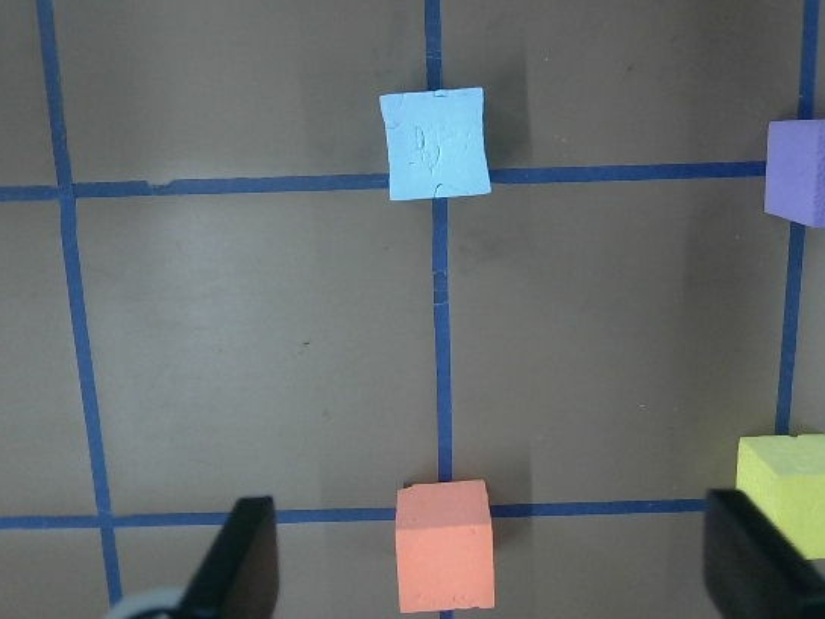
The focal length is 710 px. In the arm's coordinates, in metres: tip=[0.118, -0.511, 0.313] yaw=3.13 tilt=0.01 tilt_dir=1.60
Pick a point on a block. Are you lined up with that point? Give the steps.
Block: at (446, 554)
Going straight down, the gripper lands at: (452, 283)
Error right in the picture ≈ -0.008 m
Error up in the picture ≈ -0.165 m
Picture right, in the arm's axes = (cos(yaw), sin(yaw)) = (cos(3.13), sin(3.13)) = (-1.000, 0.012)
Picture up, in the arm's axes = (-sin(yaw), cos(yaw)) = (-0.012, -1.000)
Move = error right * picture right + error up * picture up = -0.008 * (-1.000, 0.012) + (-0.165) * (-0.012, -1.000) = (0.010, 0.165) m
New position = tip + move = (0.118, -0.511) + (0.010, 0.165) = (0.128, -0.346) m
Length of the move = sqrt(0.010^2 + 0.165^2) = 0.165 m
Lined up (within 0.02 m)? 0.165 >= 0.02, so no
